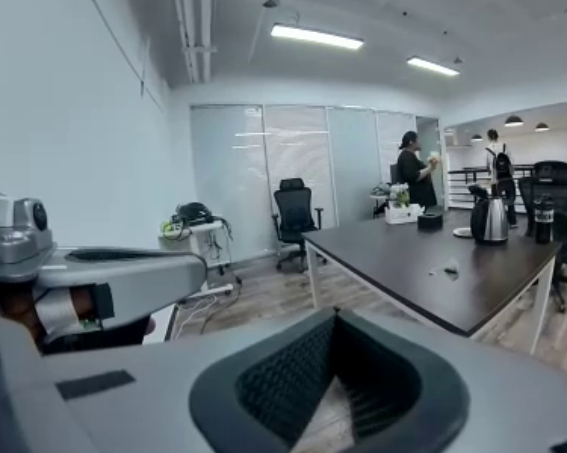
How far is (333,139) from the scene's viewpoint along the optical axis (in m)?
3.660

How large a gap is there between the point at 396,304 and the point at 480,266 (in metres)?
0.347

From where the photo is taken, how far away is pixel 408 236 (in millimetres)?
1089

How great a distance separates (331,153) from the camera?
12.125 ft

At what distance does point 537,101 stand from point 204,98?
222.26 inches

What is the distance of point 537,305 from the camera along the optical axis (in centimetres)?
63.2

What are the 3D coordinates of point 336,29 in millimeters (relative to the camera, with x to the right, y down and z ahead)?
(671, -3095, 2757)

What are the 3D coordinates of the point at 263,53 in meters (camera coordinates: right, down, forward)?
(-0.445, -2.716, 3.109)

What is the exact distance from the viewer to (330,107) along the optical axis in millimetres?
3555

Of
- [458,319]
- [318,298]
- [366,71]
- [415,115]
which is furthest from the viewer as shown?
[415,115]

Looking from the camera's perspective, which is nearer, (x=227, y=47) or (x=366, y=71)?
(x=227, y=47)

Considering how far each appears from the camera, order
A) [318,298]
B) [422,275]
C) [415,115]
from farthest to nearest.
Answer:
[415,115] > [318,298] > [422,275]

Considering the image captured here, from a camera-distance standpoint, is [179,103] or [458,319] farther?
[179,103]

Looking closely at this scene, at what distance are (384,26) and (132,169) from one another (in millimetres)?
3974

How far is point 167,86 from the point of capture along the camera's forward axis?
275.0 centimetres

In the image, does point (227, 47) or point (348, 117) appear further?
point (348, 117)

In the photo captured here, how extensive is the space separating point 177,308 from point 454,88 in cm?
629.8

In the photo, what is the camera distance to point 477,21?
1.963m

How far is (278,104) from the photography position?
3353mm

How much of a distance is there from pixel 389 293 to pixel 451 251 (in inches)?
16.00

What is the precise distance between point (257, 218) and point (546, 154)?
622.5 cm

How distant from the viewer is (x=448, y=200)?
180.15 inches

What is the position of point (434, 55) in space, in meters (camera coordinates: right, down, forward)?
(2.851, -3.435, 3.105)
